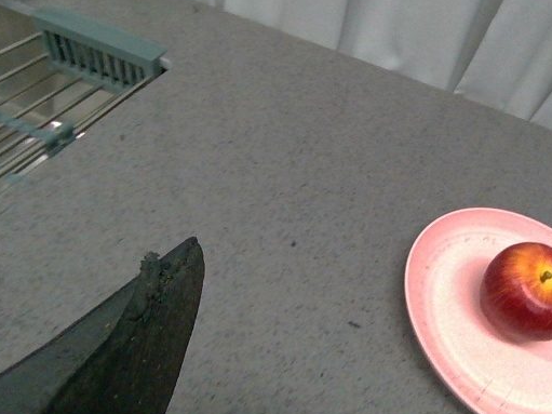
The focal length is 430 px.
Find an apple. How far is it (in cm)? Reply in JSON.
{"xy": [524, 294], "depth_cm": 34.0}
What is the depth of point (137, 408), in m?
0.075
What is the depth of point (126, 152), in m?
0.457
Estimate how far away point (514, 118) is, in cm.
66.9
